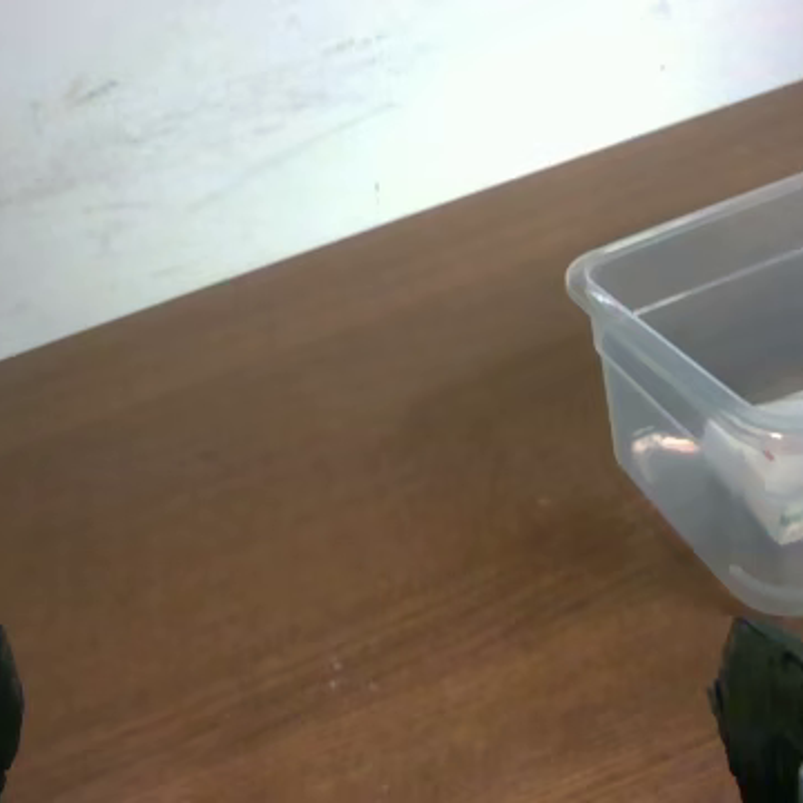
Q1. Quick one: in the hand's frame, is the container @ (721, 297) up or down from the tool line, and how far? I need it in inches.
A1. 1.0 down

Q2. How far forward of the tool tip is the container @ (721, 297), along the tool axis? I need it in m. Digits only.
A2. 0.232

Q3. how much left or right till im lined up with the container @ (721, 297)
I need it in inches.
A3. 6.0 to the right

